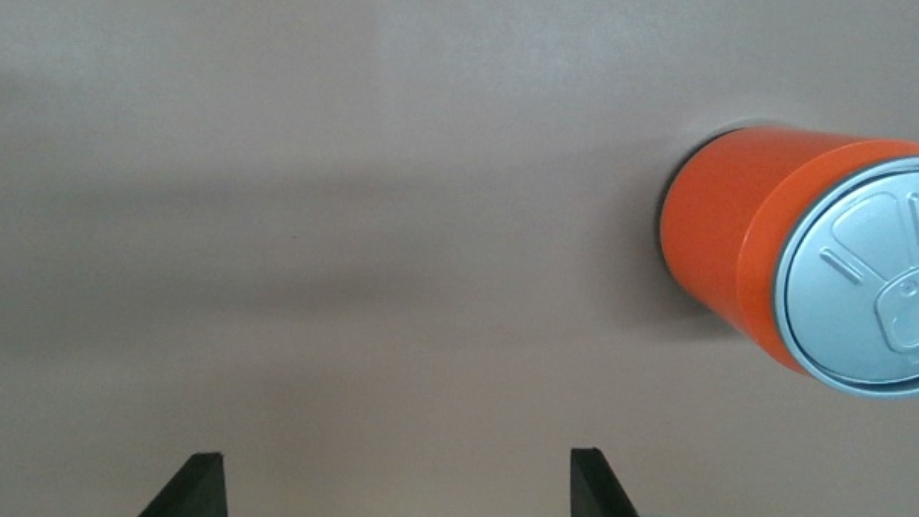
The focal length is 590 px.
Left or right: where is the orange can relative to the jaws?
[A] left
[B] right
[B]
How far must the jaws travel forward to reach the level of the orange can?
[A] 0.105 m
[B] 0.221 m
[B]
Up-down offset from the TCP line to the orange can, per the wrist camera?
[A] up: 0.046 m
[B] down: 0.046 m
[A]
